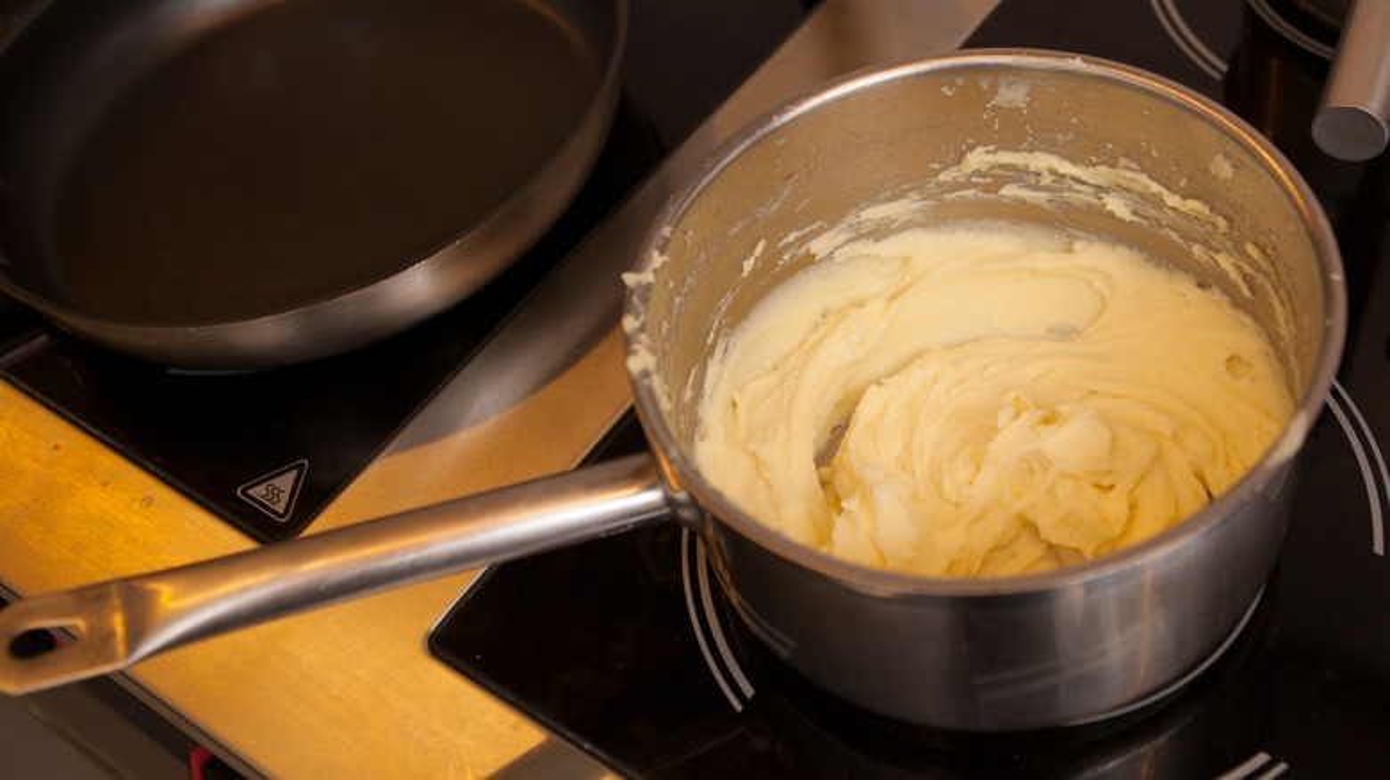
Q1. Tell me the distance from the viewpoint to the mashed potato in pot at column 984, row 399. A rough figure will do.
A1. 624 millimetres

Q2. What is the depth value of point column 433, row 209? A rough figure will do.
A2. 706 millimetres

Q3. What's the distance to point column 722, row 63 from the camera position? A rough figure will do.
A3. 750 millimetres

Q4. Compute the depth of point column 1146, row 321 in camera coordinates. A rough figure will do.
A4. 630 millimetres

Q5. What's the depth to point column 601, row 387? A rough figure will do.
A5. 660 millimetres

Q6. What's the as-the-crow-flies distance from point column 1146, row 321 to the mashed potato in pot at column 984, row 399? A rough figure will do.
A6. 55 millimetres

